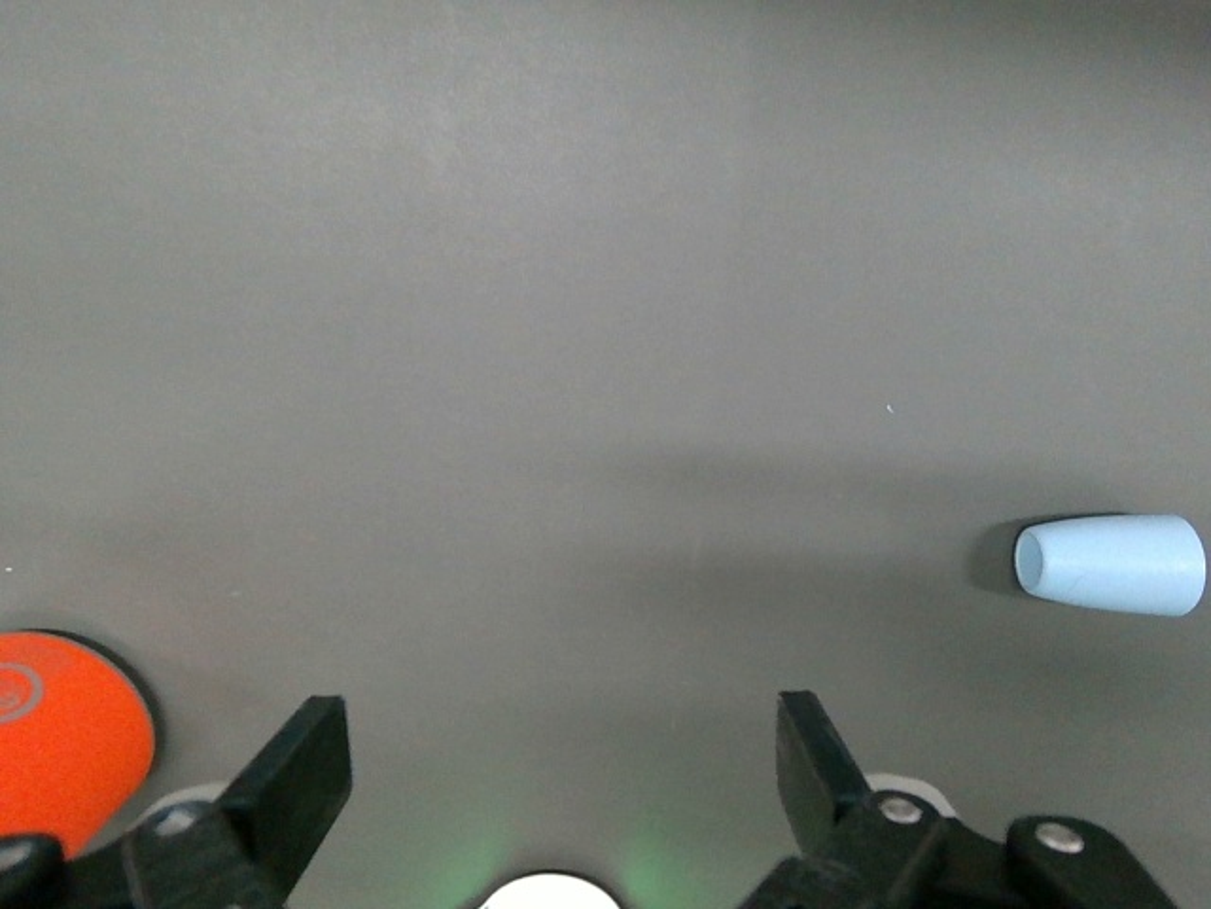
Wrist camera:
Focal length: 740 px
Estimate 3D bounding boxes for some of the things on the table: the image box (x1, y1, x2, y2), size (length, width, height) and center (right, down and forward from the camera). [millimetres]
1. light blue cup: [1014, 515, 1205, 615]; [118, 62, 75]; [378, 79, 557] mm

